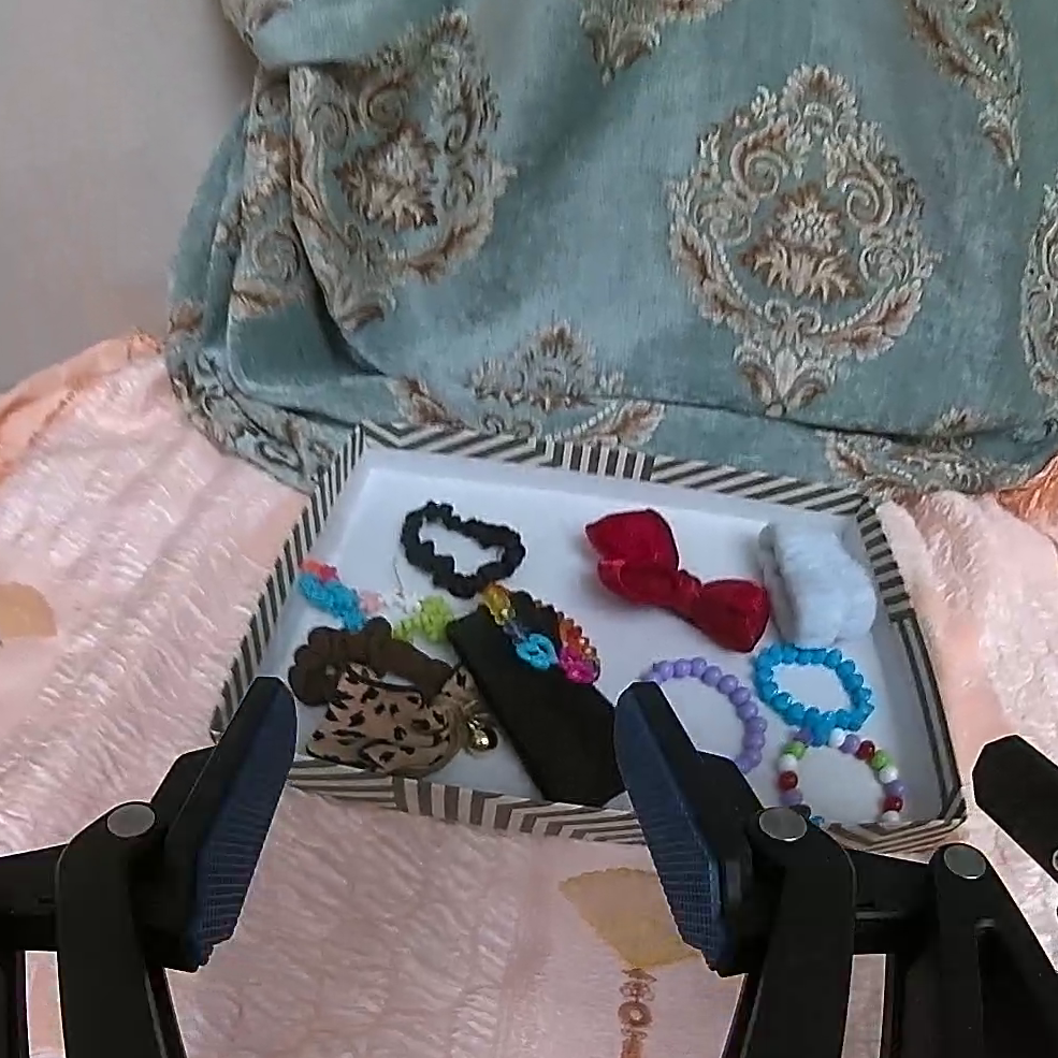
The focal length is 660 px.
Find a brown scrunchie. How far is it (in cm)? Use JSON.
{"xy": [374, 647], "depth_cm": 28.8}
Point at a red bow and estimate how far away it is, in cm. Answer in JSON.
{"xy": [636, 545], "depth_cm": 34.2}
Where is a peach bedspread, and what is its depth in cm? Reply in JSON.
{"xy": [404, 1034], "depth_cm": 18.5}
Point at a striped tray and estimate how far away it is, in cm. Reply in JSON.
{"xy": [392, 792], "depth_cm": 23.9}
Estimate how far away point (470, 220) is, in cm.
41.2
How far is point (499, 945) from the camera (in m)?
0.214
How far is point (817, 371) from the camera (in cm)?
42.3
